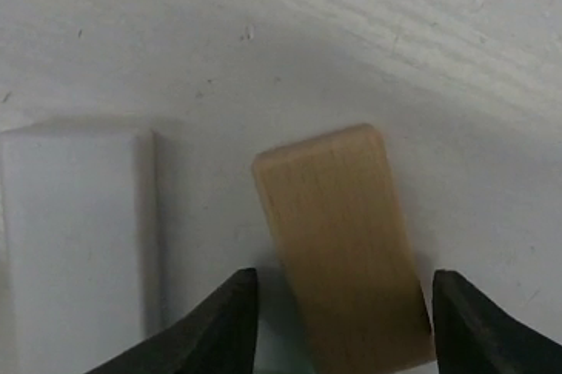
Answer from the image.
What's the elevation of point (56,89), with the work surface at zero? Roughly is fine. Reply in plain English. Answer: Its height is 0 mm.
